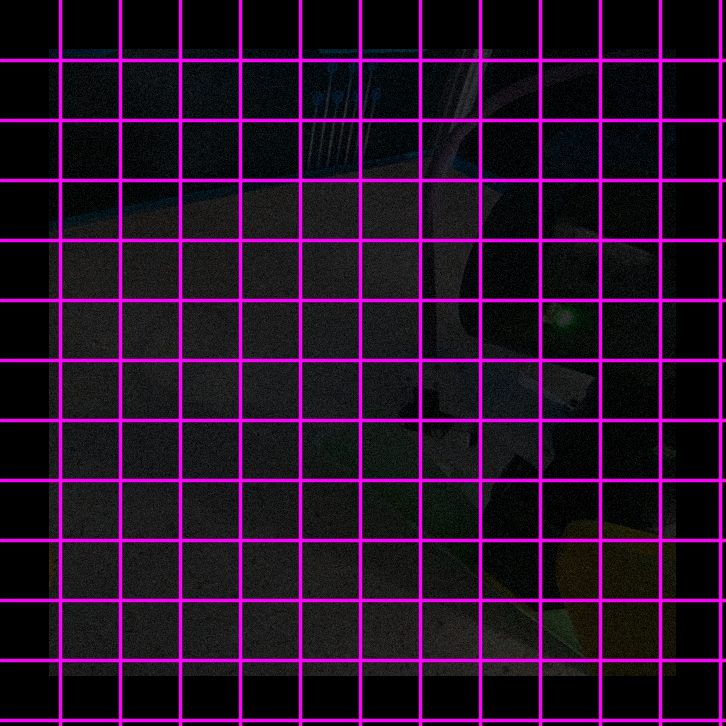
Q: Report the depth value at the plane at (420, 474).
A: around 30.3 centimetres
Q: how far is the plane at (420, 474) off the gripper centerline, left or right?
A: right by 7.1 centimetres
